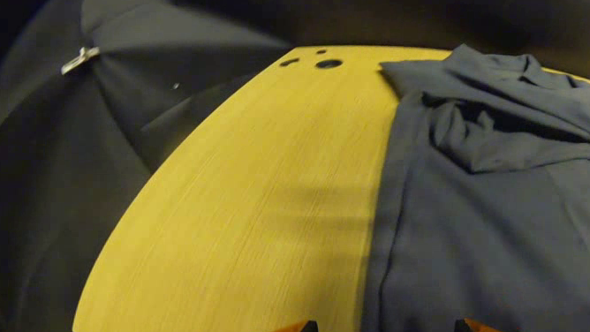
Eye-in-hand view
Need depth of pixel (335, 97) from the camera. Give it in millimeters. It's roughly 419 mm from the lens.
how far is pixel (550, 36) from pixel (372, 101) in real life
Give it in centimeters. ~40.8 cm
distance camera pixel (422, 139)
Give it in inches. About 12.0 in from the camera.
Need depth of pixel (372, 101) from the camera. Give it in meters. Depth: 0.388 m.
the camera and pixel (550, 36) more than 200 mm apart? Yes.
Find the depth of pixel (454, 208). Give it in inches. That's 8.6 in.
